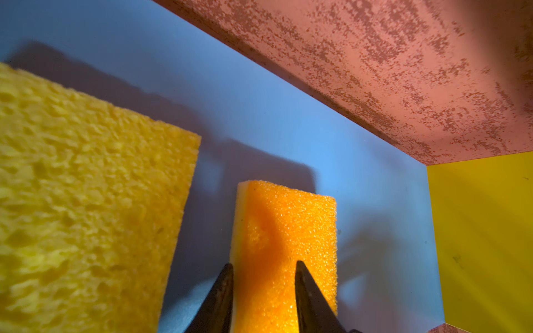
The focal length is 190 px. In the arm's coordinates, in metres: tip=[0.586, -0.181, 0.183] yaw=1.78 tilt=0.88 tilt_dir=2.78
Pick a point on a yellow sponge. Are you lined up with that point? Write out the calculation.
Yellow sponge: at (86, 187)
Where the gripper would land if it went straight down: (265, 271)
Gap right in the picture ≈ -0.074 m
Gap up in the picture ≈ 0.035 m
Picture right, in the arm's axes = (cos(yaw), sin(yaw)) = (cos(1.78), sin(1.78)) = (-0.208, 0.978)
Picture up, in the arm's axes = (-sin(yaw), cos(yaw)) = (-0.978, -0.208)
Move = gap right × picture right + gap up × picture up = -0.074 × (-0.208, 0.978) + 0.035 × (-0.978, -0.208) = (-0.019, -0.080) m
New position = tip + move = (0.586, -0.181) + (-0.019, -0.080) = (0.567, -0.261) m
Distance to move = √((-0.019)² + (-0.080)²) = 0.082 m
Lined up (within 0.02 m)? 0.082 ≥ 0.02, so no
